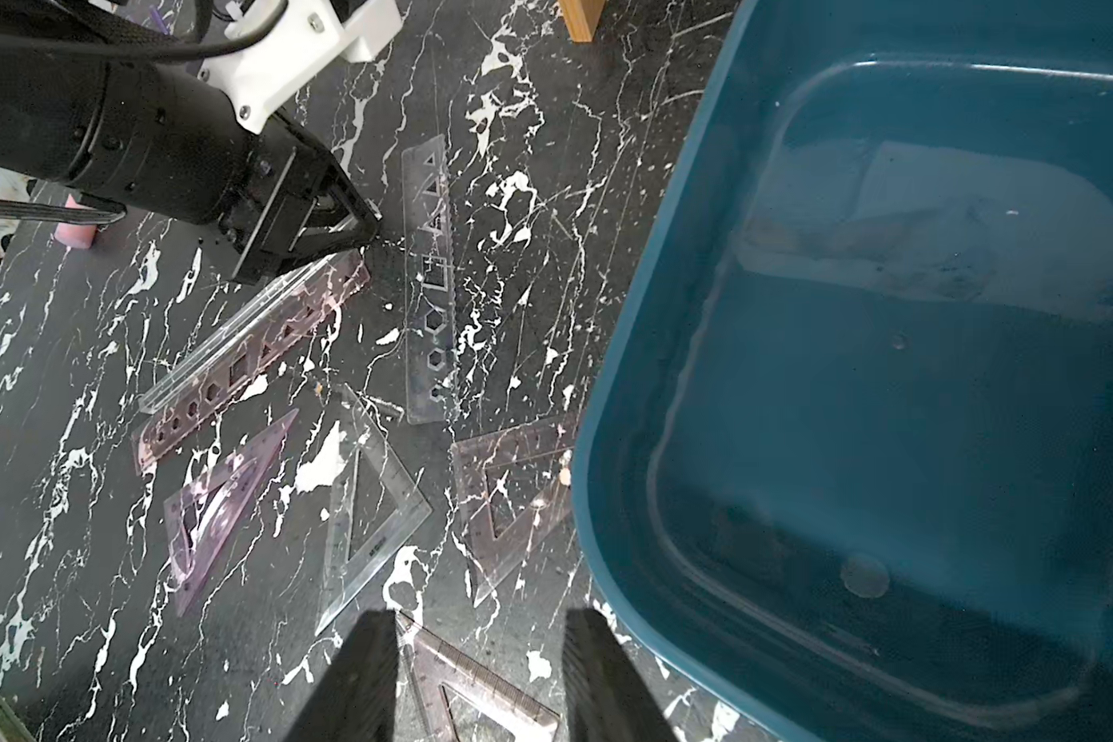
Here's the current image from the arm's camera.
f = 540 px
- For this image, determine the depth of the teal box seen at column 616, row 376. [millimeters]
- It's about 178mm away.
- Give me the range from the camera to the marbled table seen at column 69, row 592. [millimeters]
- Estimated at 365mm.
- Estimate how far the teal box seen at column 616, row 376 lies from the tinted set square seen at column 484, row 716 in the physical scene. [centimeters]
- Looks like 15.7cm.
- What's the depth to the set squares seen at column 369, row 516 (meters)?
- 0.281m from the camera.
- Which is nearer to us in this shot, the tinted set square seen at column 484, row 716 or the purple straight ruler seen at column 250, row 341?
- The tinted set square sits closer.
